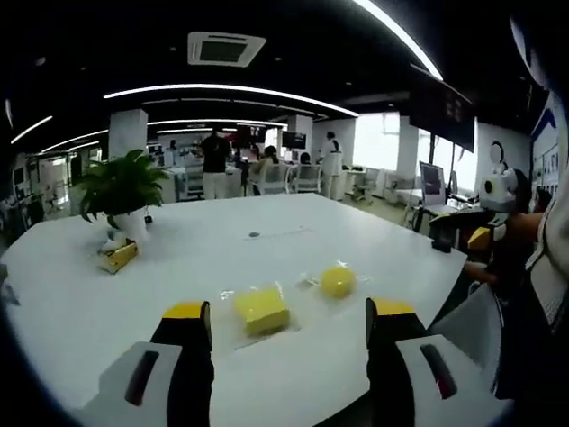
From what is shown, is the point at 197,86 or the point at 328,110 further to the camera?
the point at 328,110

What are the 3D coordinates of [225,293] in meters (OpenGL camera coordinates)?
(-0.132, -0.178, -0.386)

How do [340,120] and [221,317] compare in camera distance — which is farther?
[340,120]

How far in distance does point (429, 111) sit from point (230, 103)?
588.9 centimetres

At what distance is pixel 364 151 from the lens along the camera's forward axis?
5.300 meters

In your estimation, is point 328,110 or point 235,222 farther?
point 328,110

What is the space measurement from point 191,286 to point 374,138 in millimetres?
5895

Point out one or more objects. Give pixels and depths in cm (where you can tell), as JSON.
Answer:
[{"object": "white table", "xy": [176, 268], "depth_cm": 44.4}, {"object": "small yellow box", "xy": [119, 256]}, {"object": "round block", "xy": [338, 281], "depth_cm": 39.0}, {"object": "square block", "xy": [259, 310], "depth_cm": 29.9}, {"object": "potted plant", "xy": [123, 191]}]

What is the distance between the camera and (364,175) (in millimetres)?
4645

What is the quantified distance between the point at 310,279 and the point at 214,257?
282 mm

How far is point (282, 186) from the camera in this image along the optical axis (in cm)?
304.1

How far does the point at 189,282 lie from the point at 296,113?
22.610 feet

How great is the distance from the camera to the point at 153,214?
0.820 m

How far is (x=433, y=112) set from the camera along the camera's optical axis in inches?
25.50

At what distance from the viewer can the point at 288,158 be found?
404.3 cm

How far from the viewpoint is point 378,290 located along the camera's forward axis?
0.405 metres

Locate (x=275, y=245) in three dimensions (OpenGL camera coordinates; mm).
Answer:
(-29, -106, -628)

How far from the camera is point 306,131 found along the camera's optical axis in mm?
6473
